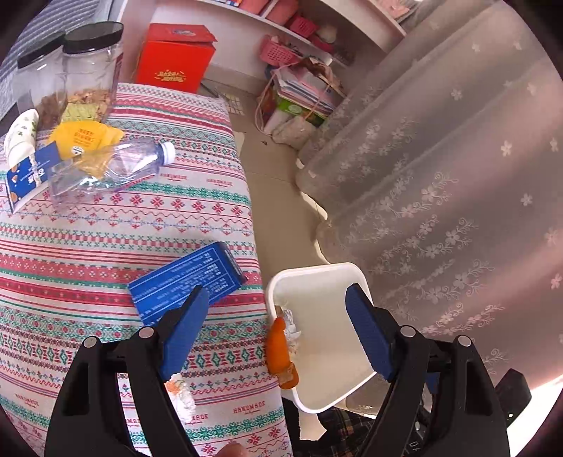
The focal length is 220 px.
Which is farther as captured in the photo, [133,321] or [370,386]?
[370,386]

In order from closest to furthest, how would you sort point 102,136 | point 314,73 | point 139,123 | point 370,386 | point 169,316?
1. point 169,316
2. point 102,136
3. point 139,123
4. point 370,386
5. point 314,73

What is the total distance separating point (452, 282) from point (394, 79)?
57.6 cm

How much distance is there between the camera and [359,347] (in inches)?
14.46

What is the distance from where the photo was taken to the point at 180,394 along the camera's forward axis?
14.4cm

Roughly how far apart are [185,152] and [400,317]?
1.789 feet

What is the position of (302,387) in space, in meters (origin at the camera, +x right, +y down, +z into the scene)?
(0.046, 0.285, 0.324)

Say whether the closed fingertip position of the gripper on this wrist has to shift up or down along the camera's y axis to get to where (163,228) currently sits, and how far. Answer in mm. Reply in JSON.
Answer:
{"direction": "up", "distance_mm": 40}

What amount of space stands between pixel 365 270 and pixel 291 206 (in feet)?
1.11

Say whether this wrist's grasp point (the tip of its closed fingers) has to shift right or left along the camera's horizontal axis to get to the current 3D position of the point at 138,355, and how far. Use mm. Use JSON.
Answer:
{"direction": "left", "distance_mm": 48}

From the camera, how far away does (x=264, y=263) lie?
60.5cm

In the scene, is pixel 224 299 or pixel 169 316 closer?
pixel 169 316

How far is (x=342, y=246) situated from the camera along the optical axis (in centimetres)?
61.2

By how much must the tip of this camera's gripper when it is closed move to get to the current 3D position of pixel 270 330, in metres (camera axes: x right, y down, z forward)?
(-0.008, 0.079, 0.105)

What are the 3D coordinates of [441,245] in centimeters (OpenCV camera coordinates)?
(41.2, 3.2, 43.0)

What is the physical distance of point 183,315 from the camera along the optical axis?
3.23 inches

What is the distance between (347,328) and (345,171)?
480 mm

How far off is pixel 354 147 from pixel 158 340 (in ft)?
2.20

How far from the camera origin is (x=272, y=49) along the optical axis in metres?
0.69

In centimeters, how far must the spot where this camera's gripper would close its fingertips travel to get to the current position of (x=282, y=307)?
39.1

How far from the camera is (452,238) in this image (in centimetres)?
40.4

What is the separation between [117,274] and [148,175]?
0.12 m

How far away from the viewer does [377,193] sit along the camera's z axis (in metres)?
0.51

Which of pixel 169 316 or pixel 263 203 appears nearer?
pixel 169 316

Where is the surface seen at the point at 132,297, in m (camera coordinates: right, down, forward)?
(-0.128, 0.058, 0.154)

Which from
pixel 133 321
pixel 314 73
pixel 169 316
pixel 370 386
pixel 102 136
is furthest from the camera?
pixel 314 73

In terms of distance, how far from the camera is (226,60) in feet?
2.71
